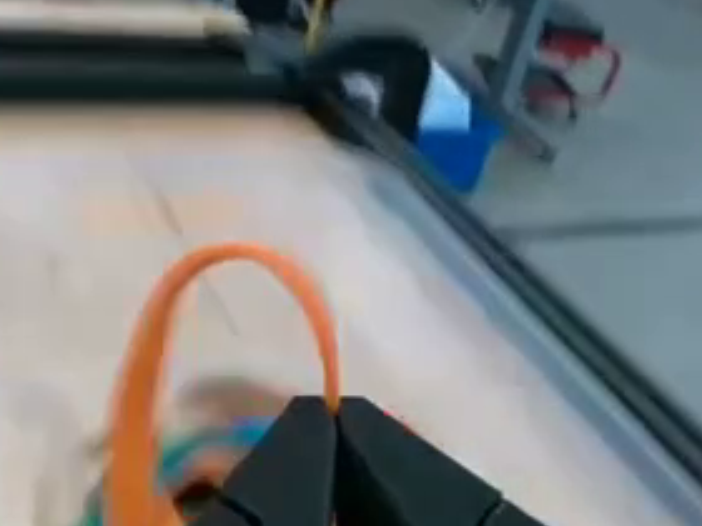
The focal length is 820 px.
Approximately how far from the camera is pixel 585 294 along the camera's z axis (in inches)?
81.31

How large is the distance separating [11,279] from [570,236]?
2140 millimetres

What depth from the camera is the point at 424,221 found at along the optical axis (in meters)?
0.398

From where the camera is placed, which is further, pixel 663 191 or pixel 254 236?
pixel 663 191

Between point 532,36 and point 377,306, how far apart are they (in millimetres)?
2647

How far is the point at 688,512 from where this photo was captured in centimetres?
27.0

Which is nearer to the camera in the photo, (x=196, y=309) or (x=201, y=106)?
(x=196, y=309)

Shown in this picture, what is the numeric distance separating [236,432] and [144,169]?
201 mm

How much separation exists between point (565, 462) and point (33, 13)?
0.402m

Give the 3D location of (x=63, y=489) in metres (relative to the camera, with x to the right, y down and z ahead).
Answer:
(-0.081, 0.064, 0.217)

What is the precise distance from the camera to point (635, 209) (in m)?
2.557

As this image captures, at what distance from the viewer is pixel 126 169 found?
37.9 centimetres

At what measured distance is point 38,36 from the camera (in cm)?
44.9

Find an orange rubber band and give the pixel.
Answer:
(191, 299)

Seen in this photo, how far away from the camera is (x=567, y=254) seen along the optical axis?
2.220m

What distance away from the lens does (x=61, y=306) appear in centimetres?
28.3

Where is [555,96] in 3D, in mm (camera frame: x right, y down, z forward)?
(732, -608, 3100)

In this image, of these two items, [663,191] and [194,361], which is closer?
[194,361]
